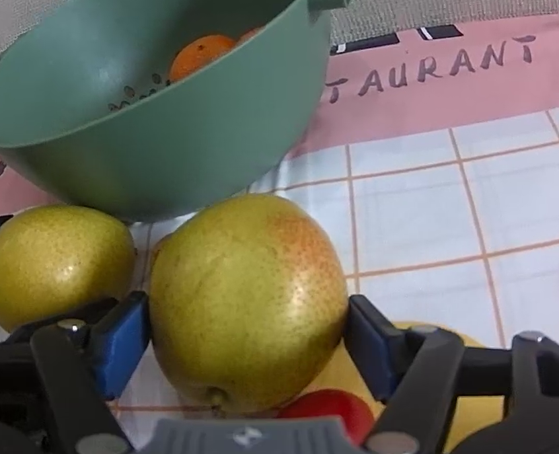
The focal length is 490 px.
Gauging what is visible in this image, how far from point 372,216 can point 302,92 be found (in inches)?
2.25

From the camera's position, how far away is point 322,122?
0.239 meters

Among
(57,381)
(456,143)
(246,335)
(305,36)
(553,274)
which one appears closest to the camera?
(57,381)

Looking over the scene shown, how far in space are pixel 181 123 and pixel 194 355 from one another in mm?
84

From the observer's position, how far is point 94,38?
0.954 feet

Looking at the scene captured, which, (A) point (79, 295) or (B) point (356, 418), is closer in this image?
(B) point (356, 418)

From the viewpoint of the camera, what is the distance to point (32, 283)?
0.550 ft

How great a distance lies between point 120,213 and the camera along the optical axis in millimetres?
204

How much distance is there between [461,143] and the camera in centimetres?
20.5

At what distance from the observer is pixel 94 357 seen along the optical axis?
92 millimetres

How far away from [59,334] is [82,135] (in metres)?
0.089

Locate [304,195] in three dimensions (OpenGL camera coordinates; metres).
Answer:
(0.011, 0.014, -0.213)

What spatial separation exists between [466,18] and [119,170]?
0.241 m

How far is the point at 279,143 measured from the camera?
20.4 centimetres

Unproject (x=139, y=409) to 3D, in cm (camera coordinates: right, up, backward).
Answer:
(-5.2, -7.0, -17.5)

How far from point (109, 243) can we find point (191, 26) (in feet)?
0.592

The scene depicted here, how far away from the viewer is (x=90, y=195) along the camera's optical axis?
191 millimetres

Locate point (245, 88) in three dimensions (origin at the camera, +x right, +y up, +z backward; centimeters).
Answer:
(-1.2, 4.8, -16.9)

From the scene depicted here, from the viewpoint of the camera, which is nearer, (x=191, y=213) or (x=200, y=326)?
(x=200, y=326)

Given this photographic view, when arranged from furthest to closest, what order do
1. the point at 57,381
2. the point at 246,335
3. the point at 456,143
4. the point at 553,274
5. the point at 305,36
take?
the point at 456,143
the point at 305,36
the point at 553,274
the point at 246,335
the point at 57,381

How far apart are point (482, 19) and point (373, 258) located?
20.0cm

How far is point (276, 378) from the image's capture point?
4.56 inches

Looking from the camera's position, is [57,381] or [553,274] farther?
[553,274]
